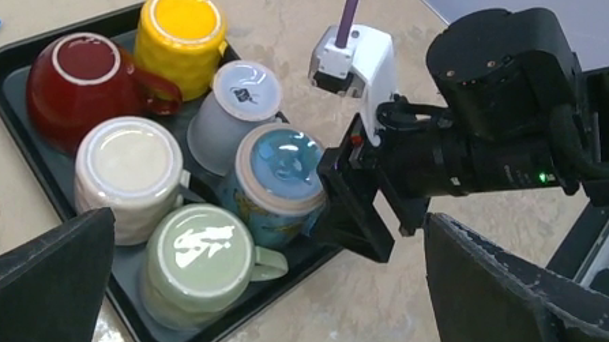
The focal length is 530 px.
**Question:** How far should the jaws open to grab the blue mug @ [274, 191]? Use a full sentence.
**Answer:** The estimated width of the blue mug @ [274, 191] is 7.7 cm.

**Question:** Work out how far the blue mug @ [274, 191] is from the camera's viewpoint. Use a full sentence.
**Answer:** The blue mug @ [274, 191] sits 41.5 cm from the camera.

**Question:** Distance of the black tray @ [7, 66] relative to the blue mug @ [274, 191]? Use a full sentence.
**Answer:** In the real scene, the blue mug @ [274, 191] and the black tray @ [7, 66] are separated by 30.2 cm, point to point.

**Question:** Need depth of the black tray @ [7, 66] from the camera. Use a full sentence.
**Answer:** The camera sees the black tray @ [7, 66] at a depth of 51.2 cm.

